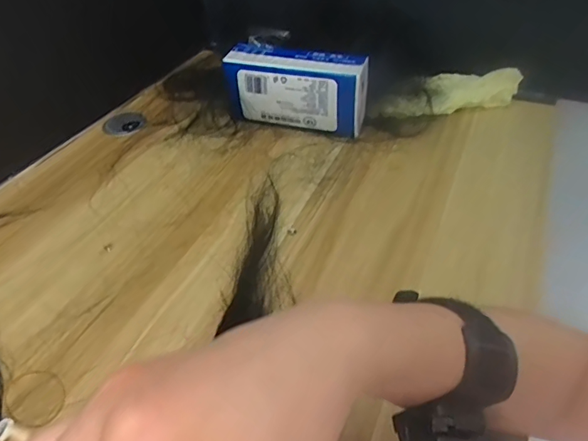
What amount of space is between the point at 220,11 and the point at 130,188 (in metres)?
0.49

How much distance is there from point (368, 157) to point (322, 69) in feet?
0.40

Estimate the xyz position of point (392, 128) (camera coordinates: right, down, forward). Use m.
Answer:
(0.131, -0.124, 0.622)

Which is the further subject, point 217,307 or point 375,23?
point 375,23

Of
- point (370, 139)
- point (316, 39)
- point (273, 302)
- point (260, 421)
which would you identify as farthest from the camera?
point (316, 39)

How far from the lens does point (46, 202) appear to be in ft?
1.71

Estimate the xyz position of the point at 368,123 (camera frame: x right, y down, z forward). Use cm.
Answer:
(10.4, -13.6, 64.6)

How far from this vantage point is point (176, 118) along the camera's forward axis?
646 mm

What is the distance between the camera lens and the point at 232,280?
0.42 m

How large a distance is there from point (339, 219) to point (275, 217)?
6.9cm

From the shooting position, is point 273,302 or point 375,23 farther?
point 375,23

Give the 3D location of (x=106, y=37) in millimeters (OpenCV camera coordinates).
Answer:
(-344, -334, 850)

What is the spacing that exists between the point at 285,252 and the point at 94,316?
0.18 meters

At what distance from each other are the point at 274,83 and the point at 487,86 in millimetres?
297

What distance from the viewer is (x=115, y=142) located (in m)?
0.61

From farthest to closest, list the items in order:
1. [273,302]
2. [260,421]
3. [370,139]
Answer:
[370,139]
[273,302]
[260,421]

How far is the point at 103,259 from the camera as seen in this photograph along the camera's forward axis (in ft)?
1.50

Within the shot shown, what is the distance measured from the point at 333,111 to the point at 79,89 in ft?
1.81

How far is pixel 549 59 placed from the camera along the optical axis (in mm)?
546

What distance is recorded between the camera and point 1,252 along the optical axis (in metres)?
0.47

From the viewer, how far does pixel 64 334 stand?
15.68 inches

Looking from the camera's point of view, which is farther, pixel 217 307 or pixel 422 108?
pixel 422 108

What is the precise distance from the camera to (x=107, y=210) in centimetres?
51.3
